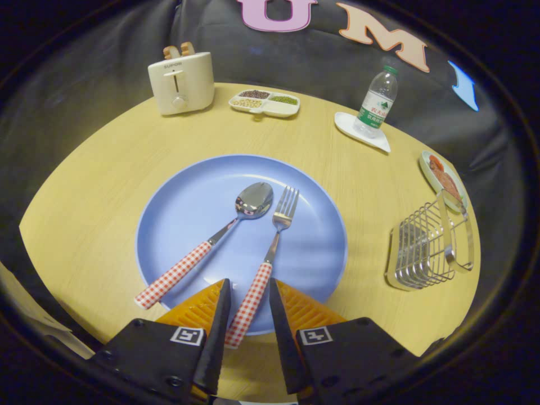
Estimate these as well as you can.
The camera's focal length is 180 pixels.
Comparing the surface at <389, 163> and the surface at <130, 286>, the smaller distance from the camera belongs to the surface at <130, 286>.
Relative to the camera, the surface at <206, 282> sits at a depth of 15 centimeters.
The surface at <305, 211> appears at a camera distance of 21 centimeters.
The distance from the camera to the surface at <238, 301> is 15 centimeters.
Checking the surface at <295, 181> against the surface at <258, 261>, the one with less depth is the surface at <258, 261>.
